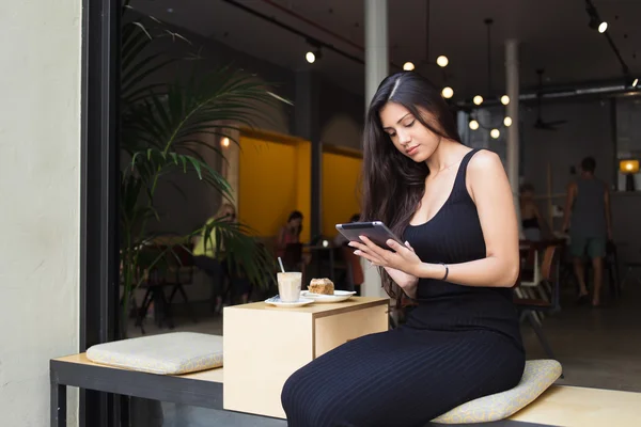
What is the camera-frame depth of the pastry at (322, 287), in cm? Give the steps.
Opposite edges: (307, 287), (334, 287)
Actual size across the line of sight: about 8.6 cm
Size in the image = 334 - 307 = 27 px
Focal length: about 680 px
Distance = focal length * actual size / size in the image = 680 * 8.6 / 27 = 216.6 cm
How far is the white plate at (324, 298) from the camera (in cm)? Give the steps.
Opposite edges: (300, 295), (353, 295)
Actual size across the line of sight: about 16.7 cm
Size in the image = 353 - 300 = 53 px
Distance = focal length * actual size / size in the image = 680 * 16.7 / 53 = 214.3 cm
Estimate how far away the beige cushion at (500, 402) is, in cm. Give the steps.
Opposite edges: (451, 424), (554, 359)
Actual size across the line of sight: about 30.3 cm
Size in the image = sqrt((554 - 451)^2 + (424 - 359)^2) = 122 px
Distance = focal length * actual size / size in the image = 680 * 30.3 / 122 = 168.9 cm
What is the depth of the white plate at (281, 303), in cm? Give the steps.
Opposite edges: (264, 300), (313, 302)
Actual size across the line of sight: about 14.5 cm
Size in the image = sqrt((313 - 264)^2 + (302 - 300)^2) = 49 px
Distance = focal length * actual size / size in the image = 680 * 14.5 / 49 = 201.2 cm
